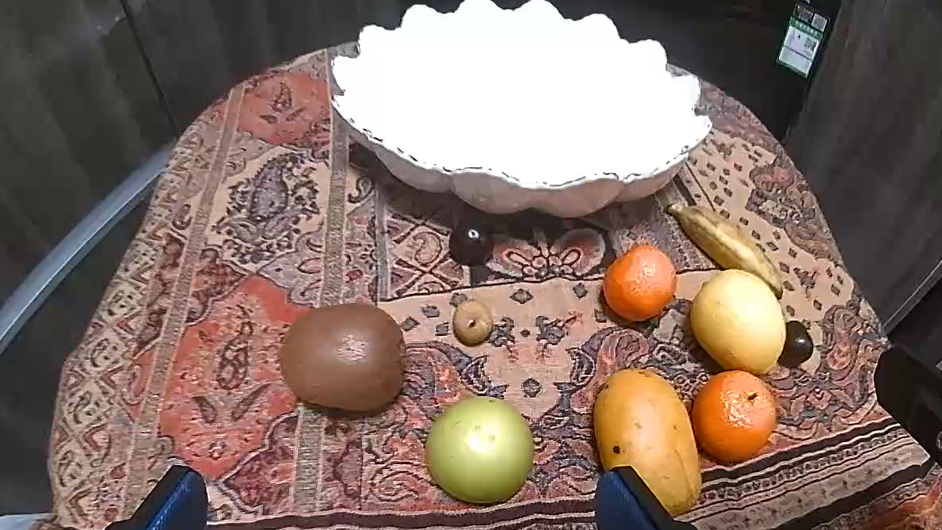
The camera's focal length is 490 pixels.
> Which border of the image, right or left, is farther from the spotted banana?
left
> To guide a person at the camera from the lemon to the brown kiwi, do I say go left or right?
left
> If the image is revealed gradually from the bottom up, which of the spotted banana or the brown kiwi appears last?
the spotted banana
> To set a cup down right next to the orange at (732, 416), which side of the image should it go on, left or right?
right
> To help a person at the camera spot the orange at (732, 416), should I tell them it's right or left of the green apple?
right
> If the image is turned a quarter turn clockwise, does the green apple end up lower or higher than the mango?
higher
